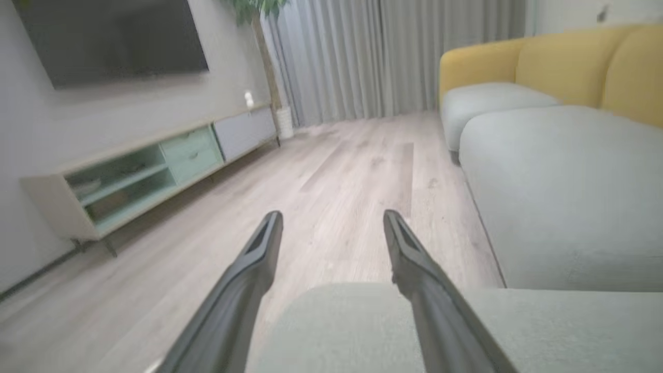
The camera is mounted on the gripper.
Looking at the point at column 266, row 31 and the point at column 332, row 319, what sits nearer the lens is the point at column 332, row 319.
Looking at the point at column 463, row 16 and the point at column 305, row 199, what sits nearer the lens is the point at column 305, row 199.
Looking at the point at column 492, row 151 and the point at column 260, row 199, what sits nearer the lens is the point at column 492, row 151.
Measured from the camera, the point at column 436, row 144 is 6.7 feet away.
